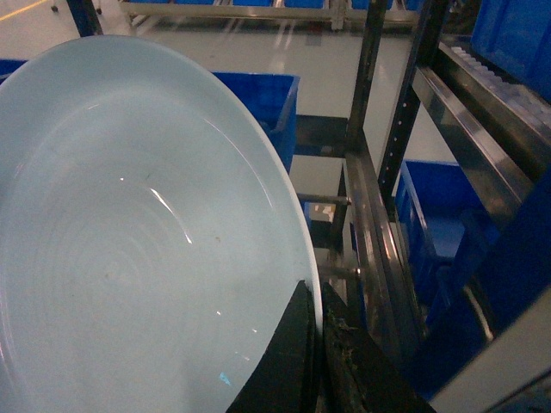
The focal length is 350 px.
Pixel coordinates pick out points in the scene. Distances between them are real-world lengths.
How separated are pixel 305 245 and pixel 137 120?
8.3cm

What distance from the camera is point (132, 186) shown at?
0.433ft

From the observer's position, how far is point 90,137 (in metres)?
0.135

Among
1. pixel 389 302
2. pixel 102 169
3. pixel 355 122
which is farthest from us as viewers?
pixel 355 122

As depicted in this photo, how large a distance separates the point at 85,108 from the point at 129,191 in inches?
1.43

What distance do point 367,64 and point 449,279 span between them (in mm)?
527

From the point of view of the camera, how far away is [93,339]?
5.33 inches

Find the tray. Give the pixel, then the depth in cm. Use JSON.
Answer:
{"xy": [130, 249], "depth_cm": 13.0}

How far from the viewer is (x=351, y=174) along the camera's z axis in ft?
2.574

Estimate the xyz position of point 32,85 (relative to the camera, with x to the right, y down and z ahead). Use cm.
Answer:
(-9.1, -4.7, 12.5)

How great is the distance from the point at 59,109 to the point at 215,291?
9.4 centimetres

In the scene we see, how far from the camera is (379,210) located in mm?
625

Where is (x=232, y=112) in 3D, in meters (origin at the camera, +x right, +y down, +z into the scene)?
(-0.014, -0.029, 0.099)

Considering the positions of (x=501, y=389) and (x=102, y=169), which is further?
(x=501, y=389)

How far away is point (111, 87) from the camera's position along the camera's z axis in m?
0.126

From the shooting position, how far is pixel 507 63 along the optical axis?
0.645 m

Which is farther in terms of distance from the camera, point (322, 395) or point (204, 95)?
point (204, 95)

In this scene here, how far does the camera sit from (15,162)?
139mm
